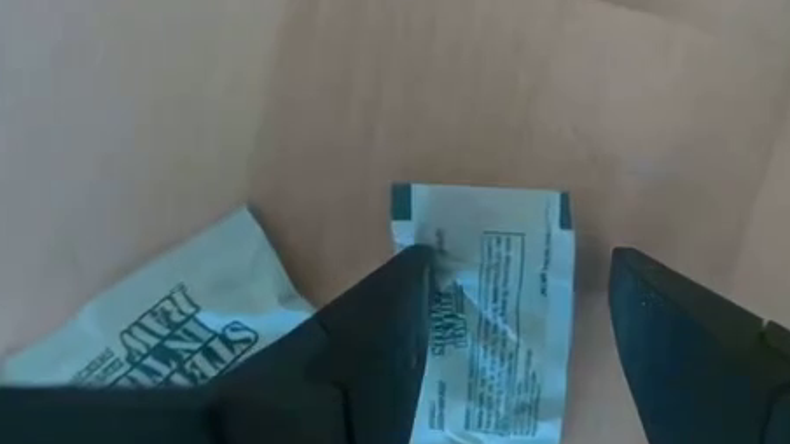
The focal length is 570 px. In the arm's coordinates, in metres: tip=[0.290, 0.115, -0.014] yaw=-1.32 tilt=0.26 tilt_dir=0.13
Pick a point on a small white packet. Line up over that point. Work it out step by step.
Small white packet: at (488, 430)
Where the gripper would land: (526, 282)
Error right in the image ~ -0.007 m
Error up in the image ~ -0.030 m
Image right, in the arm's axes = (cos(yaw), sin(yaw)) = (cos(-1.32), sin(-1.32)) = (0.248, -0.969)
Image up, in the arm's axes = (-sin(yaw), cos(yaw)) = (0.969, 0.248)
Move = error right * image right + error up * image up = -0.007 * (0.248, -0.969) + (-0.030) * (0.969, 0.248) = (-0.031, -0.001) m
New position = tip + move = (0.290, 0.115) + (-0.031, -0.001) = (0.259, 0.114) m
Distance to move = sqrt((-0.031)**2 + (-0.001)**2) = 0.031 m
Lined up before moving (within 0.02 m)? 0.031 >= 0.02, so no
